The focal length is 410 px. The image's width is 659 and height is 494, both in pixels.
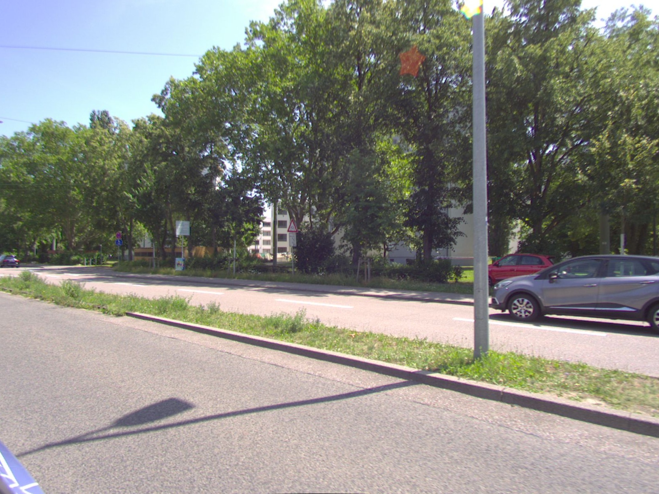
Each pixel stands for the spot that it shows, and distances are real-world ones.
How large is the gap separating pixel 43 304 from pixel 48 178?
56.2m

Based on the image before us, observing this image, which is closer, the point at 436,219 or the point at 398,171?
the point at 436,219

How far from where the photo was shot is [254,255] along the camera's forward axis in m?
32.9

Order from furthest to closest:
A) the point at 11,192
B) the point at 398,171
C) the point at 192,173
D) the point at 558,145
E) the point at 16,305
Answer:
the point at 11,192, the point at 192,173, the point at 398,171, the point at 558,145, the point at 16,305

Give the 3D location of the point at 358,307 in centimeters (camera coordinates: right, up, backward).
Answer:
(80, -160, -1121)

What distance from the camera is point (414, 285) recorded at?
17.3 metres

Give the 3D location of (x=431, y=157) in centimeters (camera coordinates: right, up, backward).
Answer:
(529, 454, -2147)

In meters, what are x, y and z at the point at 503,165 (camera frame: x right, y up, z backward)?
(7.55, 3.43, -17.98)

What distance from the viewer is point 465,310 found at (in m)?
11.1

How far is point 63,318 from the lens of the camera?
8.98 meters

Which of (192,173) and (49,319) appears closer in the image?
(49,319)

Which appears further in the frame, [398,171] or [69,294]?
[398,171]

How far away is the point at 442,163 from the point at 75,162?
163ft

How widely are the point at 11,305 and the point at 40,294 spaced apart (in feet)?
4.79

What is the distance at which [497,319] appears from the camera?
367 inches

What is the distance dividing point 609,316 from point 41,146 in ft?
225

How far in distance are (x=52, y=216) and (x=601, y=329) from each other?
65367 millimetres

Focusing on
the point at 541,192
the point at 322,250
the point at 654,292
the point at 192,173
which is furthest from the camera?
the point at 192,173

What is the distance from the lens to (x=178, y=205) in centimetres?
3872

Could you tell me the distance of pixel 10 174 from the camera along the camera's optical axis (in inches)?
1914

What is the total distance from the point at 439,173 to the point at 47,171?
5133 cm

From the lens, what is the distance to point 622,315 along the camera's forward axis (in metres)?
8.44

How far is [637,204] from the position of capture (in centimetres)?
1362
